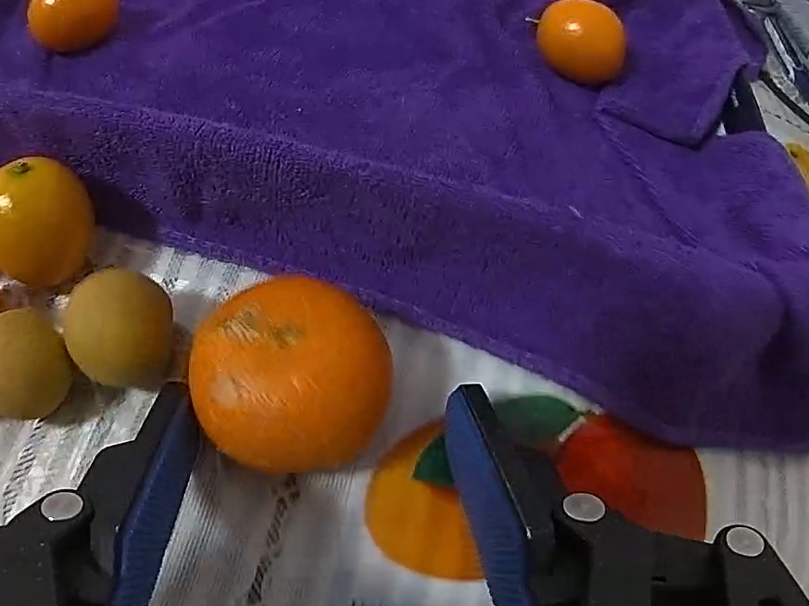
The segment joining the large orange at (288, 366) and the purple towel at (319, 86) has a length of 4.4 inches.
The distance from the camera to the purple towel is 7.2 inches.
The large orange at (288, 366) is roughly 1.5 inches across.
